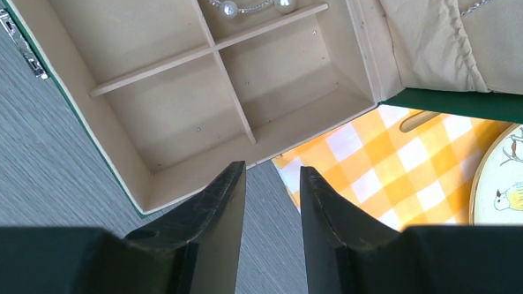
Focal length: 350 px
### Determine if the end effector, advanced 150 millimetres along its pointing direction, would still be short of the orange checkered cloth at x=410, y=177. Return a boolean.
false

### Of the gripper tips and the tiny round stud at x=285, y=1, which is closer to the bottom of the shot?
the gripper tips

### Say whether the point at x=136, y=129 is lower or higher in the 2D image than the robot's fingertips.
higher

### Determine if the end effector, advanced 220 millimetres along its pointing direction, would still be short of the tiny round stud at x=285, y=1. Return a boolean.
false

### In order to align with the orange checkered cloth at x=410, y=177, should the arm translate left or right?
right

